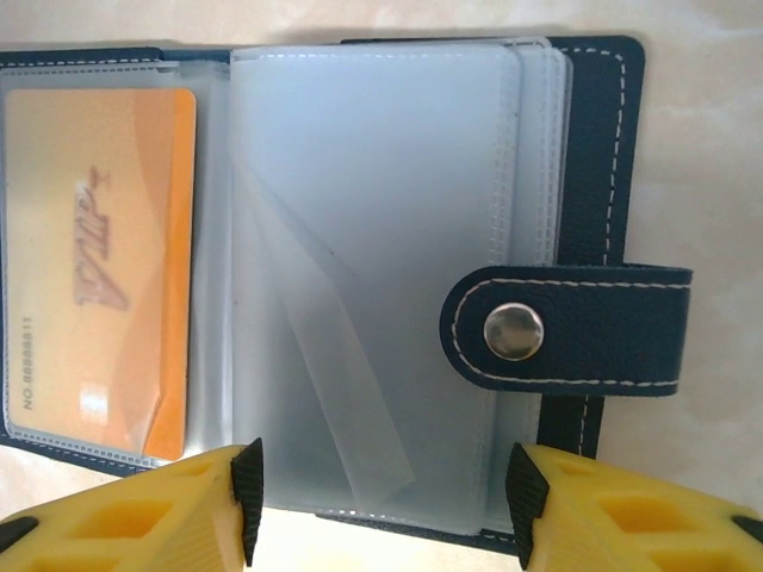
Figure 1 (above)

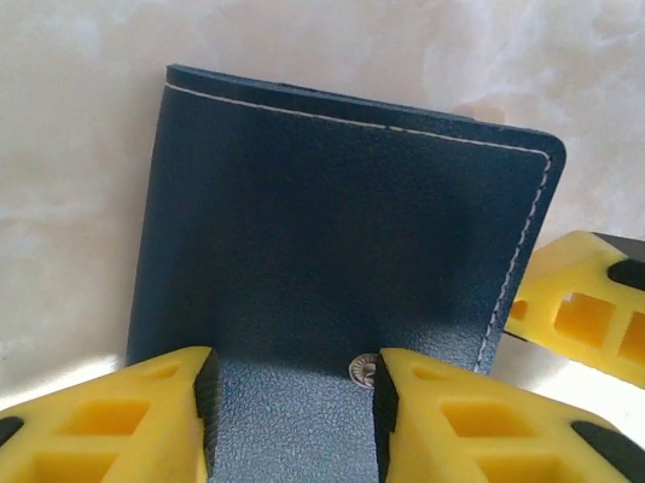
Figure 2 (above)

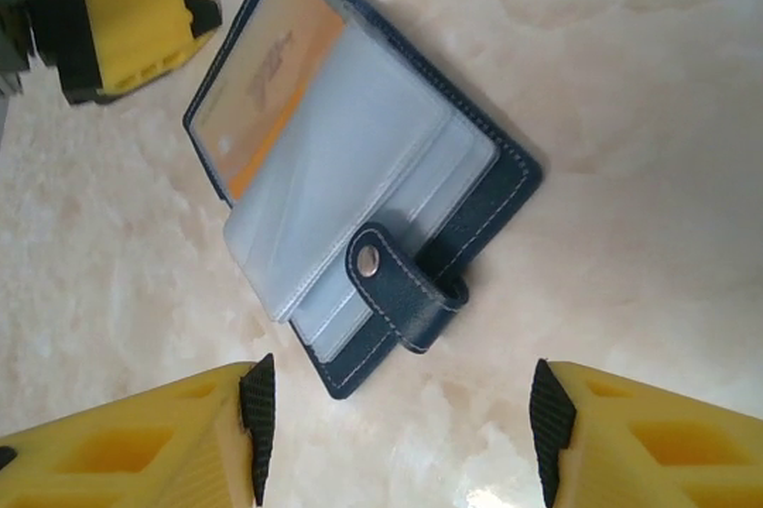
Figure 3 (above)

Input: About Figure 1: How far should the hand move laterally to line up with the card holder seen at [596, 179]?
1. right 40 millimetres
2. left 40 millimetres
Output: 1
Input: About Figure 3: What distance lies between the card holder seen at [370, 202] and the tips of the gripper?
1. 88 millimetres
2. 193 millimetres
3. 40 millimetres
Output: 1
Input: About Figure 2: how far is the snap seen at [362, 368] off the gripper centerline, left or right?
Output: right 13 millimetres
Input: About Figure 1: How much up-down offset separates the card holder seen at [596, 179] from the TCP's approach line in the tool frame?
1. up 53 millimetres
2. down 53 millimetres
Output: 1
